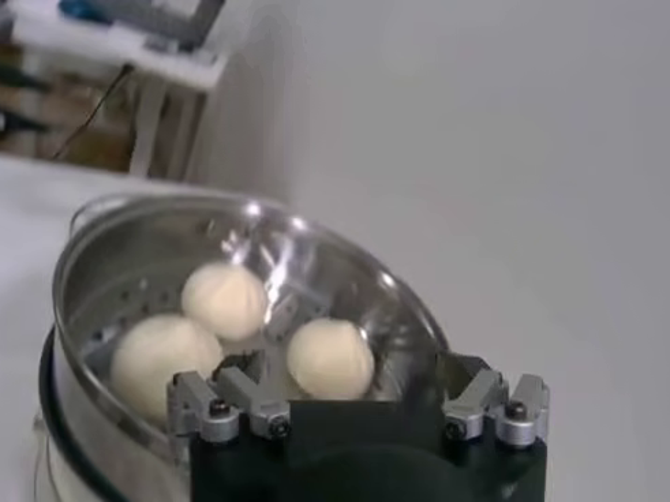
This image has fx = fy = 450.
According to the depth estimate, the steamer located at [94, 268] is thirteen inches from the camera.
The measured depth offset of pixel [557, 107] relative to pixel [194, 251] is four inches.
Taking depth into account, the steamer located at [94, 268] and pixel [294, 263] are seven inches apart.
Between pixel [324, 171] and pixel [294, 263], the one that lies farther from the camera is pixel [324, 171].
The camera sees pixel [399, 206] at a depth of twenty-eight inches.
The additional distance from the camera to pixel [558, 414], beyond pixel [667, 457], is three inches.
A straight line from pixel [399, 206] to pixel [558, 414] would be fifteen inches long.
